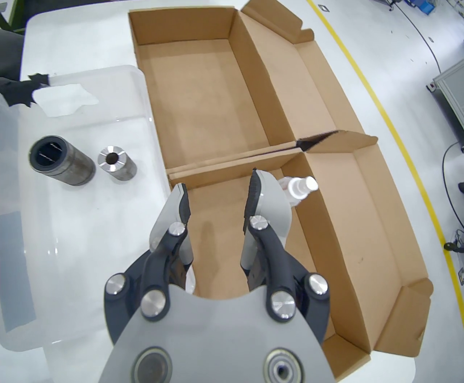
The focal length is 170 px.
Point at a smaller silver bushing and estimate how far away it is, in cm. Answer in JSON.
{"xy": [116, 163], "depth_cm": 23.7}
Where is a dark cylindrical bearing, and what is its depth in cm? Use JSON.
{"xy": [61, 161], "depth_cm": 20.5}
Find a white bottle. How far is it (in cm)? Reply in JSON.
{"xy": [299, 187], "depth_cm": 19.1}
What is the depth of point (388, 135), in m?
1.350
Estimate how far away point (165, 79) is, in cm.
33.8
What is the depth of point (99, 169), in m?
0.279
